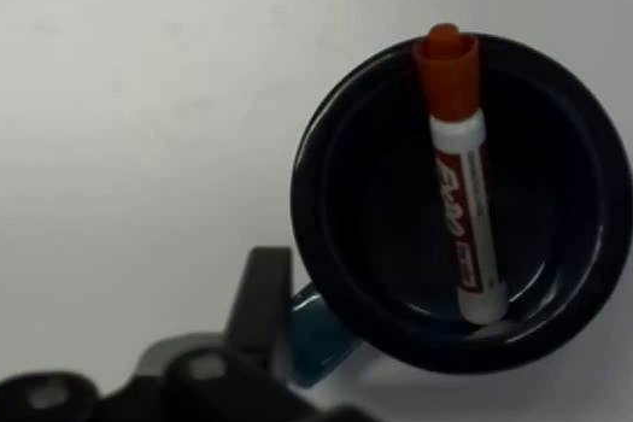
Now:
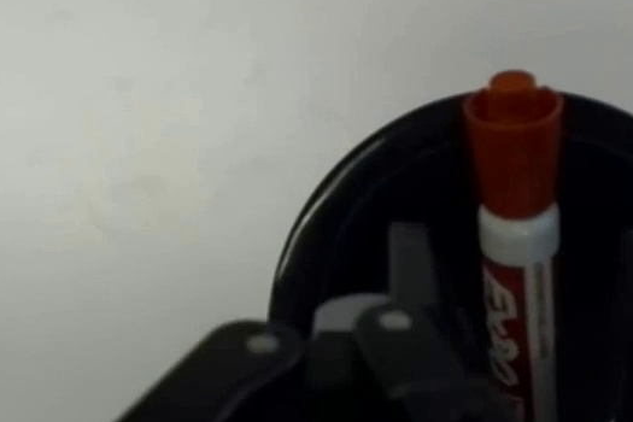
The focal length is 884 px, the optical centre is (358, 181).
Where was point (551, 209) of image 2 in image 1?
[477, 113]
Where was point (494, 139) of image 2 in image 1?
[434, 70]
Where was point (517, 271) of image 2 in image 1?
[456, 157]
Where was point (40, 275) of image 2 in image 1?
[123, 174]
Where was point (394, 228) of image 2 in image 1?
[367, 131]
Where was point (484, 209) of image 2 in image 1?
[432, 116]
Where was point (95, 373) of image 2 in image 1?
[168, 244]
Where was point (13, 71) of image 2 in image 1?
[91, 20]
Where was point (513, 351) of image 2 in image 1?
[459, 211]
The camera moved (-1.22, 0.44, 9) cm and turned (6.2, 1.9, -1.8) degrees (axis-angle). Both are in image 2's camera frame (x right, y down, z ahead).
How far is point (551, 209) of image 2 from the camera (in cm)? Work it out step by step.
In image 1: (477, 113)
Lens distortion: small
Without the rotation = (477, 113) rotated by (-6.2, -1.9, 1.8) degrees = (448, 212)
Disparity in x = 448 - 551 = -103 px
Pixels from centre = 448 - 358 = 90 px
Depth = (focal length * move right - pixels from centre * move ahead) / disparity = (884 * (-1.22) - 90 * 9) / (-103) = (-1078.48 - 810) / (-103) = -1888.48 / (-103) = 18.3 cm
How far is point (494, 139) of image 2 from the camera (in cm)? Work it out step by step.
In image 1: (434, 70)
Lens distortion: small
Without the rotation = (434, 70) rotated by (-6.2, -1.9, 1.8) degrees = (406, 168)
Disparity in x = 406 - 494 = -88 px
Pixels from centre = 406 - 358 = 48 px
Depth = (focal length * move right - pixels from centre * move ahead) / disparity = (884 * (-1.22) - 48 * 9) / (-88) = (-1078.48 - 432) / (-88) = -1510.48 / (-88) = 17.2 cm
